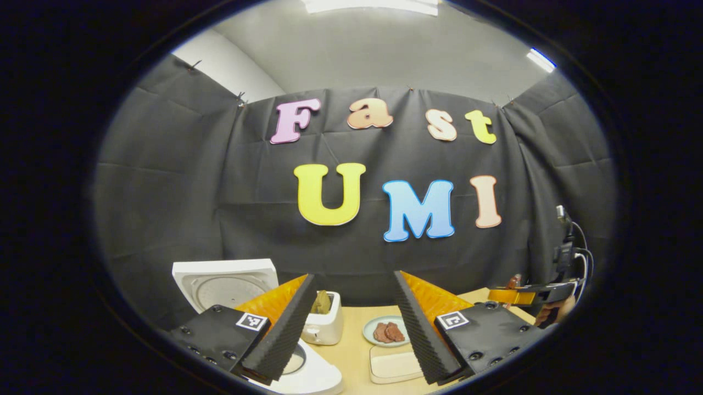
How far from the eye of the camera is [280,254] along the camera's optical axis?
2.610 feet

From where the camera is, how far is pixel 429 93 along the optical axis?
0.868 meters

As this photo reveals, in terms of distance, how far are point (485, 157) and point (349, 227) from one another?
0.899 meters

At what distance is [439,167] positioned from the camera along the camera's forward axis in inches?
31.47

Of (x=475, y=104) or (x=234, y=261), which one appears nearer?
(x=234, y=261)

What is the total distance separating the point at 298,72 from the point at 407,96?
2.084 metres

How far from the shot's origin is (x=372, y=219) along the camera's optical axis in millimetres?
803

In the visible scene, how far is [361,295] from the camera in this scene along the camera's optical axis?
76.0 centimetres

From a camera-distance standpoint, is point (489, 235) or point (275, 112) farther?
point (275, 112)

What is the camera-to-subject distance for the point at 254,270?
0.303 metres

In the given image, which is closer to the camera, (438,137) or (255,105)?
(438,137)

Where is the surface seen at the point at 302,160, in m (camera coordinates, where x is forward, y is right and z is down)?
(0.872, -0.255, -0.229)

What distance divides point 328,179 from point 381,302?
0.775m

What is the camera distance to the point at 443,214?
763mm

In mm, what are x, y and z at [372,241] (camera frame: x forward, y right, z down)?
(789, 101, 223)

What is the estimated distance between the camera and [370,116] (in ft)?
2.903

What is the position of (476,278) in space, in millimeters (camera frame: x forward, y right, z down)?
(696, 707, 507)

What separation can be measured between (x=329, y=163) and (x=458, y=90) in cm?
271.8

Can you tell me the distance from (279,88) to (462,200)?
3.076 metres

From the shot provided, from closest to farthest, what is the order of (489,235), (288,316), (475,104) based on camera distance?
(288,316) → (489,235) → (475,104)

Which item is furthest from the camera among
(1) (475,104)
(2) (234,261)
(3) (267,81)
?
(3) (267,81)

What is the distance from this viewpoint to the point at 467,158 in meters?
0.783

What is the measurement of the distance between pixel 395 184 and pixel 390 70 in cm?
225.9
